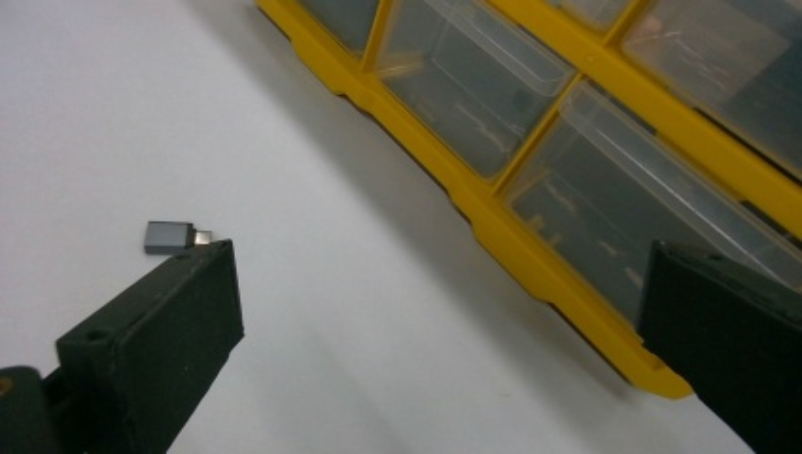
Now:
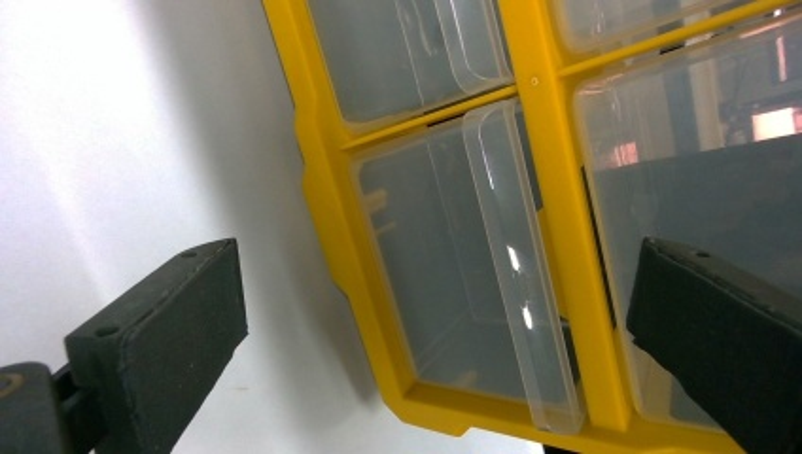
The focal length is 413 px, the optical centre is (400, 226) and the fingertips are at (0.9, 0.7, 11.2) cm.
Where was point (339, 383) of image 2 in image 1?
[588, 384]
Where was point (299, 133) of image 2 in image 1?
[459, 202]
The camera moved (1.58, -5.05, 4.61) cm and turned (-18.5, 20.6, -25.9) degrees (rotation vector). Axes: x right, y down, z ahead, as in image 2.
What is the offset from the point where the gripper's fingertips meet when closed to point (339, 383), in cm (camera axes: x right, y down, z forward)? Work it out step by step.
In image 1: (588, 384)
Lens distortion: small
Without the rotation = (588, 384) rotated by (18.5, -20.6, 25.9) degrees = (377, 266)
Disparity in y = 266 − 383 = -117 px
Pixels from centre = 266 − 226 = 40 px
Depth = (focal length × move down − pixels from centre × move ahead) / disparity = (413 × (-5.05) − 40 × 4.61) / (-117) = (-2085.65 − 184.4) / (-117) = -2270.05 / (-117) = 19.4 cm
Right of the camera = (x − centre x) × depth / focal length = (339 − 400) × 19.4 / 413 = -2.9 cm
Down from the camera = (y − centre y) × depth / focal length = (383 − 226) × 19.4 / 413 = 7.4 cm
Offset = (right, down, depth) − fingertips = (-2.9, 7.4, 19.4) − (0.9, 0.7, 11.2) = (-3.8, 6.7, 8.2) cm
Between the fingers? no
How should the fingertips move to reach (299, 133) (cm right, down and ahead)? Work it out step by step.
In image 1: (459, 202)
Lens distortion: small
Without the rotation = (459, 202) rotated by (18.5, -20.6, 25.9) degrees = (349, 60)
Disparity in y = 60 − 133 = -73 px
Pixels from centre = 60 − 226 = -166 px
Depth = (focal length × move down − pixels from centre × move ahead) / disparity = (413 × (-5.05) − (-166) × 4.61) / (-73) = (-2085.65 − (-765.26)) / (-73) = -1320.39 / (-73) = 18.1 cm
Right of the camera = (x − centre x) × depth / focal length = (299 − 400) × 18.1 / 413 = -4.4 cm
Down from the camera = (y − centre y) × depth / focal length = (133 − 226) × 18.1 / 413 = -4.1 cm
Offset = (right, down, depth) − fingertips = (-4.4, -4.1, 18.1) − (0.9, 0.7, 11.2) = (-5.3, -4.8, 6.9) cm
Between the fingers? no
